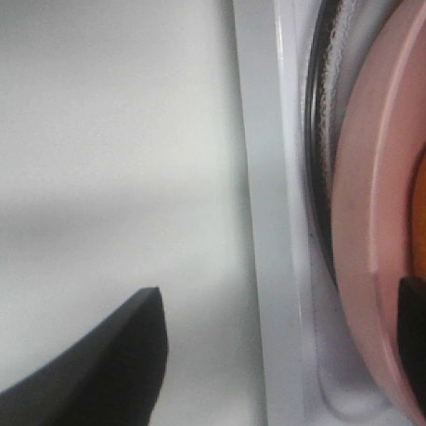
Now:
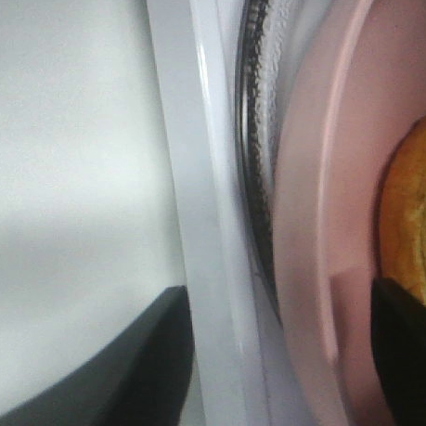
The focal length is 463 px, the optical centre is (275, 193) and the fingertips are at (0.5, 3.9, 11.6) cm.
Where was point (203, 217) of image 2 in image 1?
[273, 187]
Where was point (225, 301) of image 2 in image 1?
[288, 252]
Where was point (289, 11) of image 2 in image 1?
[351, 24]
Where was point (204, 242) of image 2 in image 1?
[272, 207]
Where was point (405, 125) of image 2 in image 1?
out of view
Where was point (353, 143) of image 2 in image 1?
[395, 133]
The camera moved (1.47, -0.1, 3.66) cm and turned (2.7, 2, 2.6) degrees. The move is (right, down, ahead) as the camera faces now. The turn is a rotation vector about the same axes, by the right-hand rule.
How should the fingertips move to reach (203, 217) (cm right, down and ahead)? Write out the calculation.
In image 1: (273, 187)
Lens distortion: small
Corrected for the turn = (273, 187) rotated by (-2.7, -2, -2.6) degrees = (257, 209)
Shift in x = 257 − 203 = 54 px
Pixels from centre = 257 − 275 = -18 px
Depth = (focal length × move right − pixels from centre × move ahead) ÷ shift = (463 × 1.47 − (-18) × 3.66) ÷ 54 = (680.61 − (-65.88)) ÷ 54 = 746.49 ÷ 54 = 13.8 cm
Right of the camera = (x − centre x) × depth ÷ focal length = (203 − 275) × 13.8 ÷ 463 = -2.1 cm
Down from the camera = (y − centre y) × depth ÷ focal length = (217 − 193) × 13.8 ÷ 463 = 0.7 cm
Offset = (right, down, depth) − fingertips = (-2.1, 0.7, 13.8) − (0.5, 3.9, 11.6) = (-2.6, -3.2, 2.2) cm
Between the fingers? no
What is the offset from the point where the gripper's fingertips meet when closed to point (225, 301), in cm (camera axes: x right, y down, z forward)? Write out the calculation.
In image 1: (288, 252)
Lens distortion: small
Corrected for the turn = (288, 252) rotated by (-2.7, -2, -2.6) degrees = (275, 274)
Shift in x = 275 − 225 = 50 px
Pixels from centre = 275 − 275 = 0 px
Depth = (focal length × move right − pixels from centre × move ahead) ÷ shift = (463 × 1.47 − 0 × 3.66) ÷ 50 = (680.61 − 0) ÷ 50 = 680.61 ÷ 50 = 13.6 cm
Right of the camera = (x − centre x) × depth ÷ focal length = (225 − 275) × 13.6 ÷ 463 = -1.5 cm
Down from the camera = (y − centre y) × depth ÷ focal length = (301 − 193) × 13.6 ÷ 463 = 3.2 cm
Offset = (right, down, depth) − fingertips = (-1.5, 3.2, 13.6) − (0.5, 3.9, 11.6) = (-2.0, -0.7, 2.0) cm
Between the fingers? no
